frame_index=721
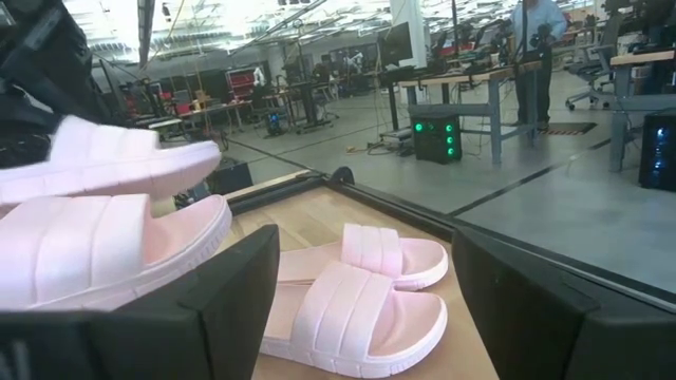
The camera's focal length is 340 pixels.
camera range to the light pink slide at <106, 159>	0.27 metres
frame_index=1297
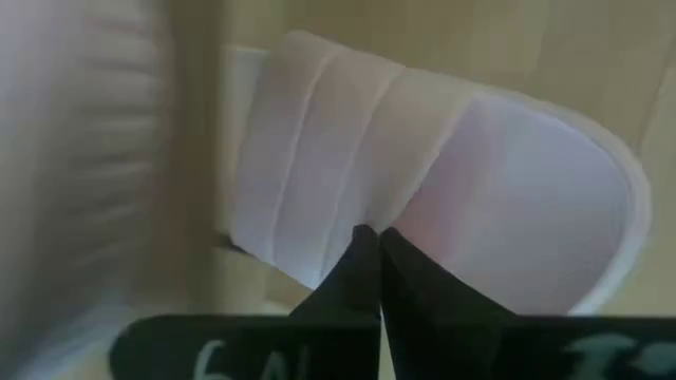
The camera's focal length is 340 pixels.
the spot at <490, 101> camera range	0.13 metres
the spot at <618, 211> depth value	0.12 metres
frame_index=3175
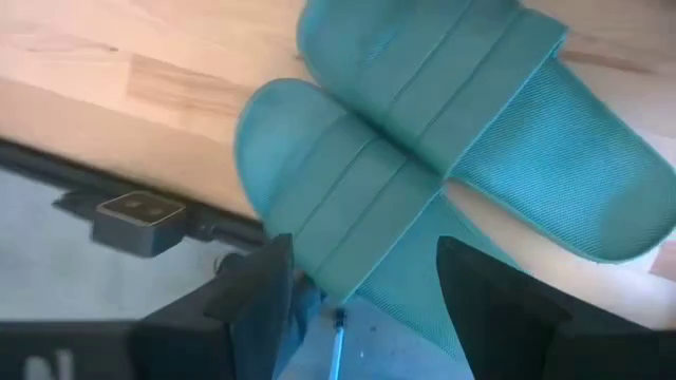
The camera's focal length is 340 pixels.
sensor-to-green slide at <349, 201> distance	0.21 metres
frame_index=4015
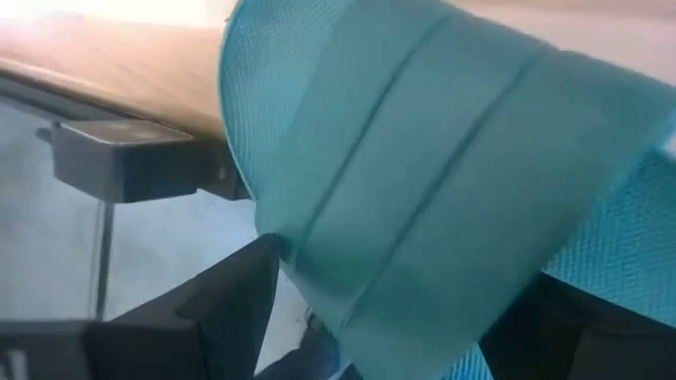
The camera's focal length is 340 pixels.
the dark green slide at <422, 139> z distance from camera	0.08 metres
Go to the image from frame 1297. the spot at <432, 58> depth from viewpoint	0.18 metres
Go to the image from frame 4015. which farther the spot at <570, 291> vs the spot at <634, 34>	the spot at <634, 34>
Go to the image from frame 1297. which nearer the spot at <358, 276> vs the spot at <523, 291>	the spot at <358, 276>
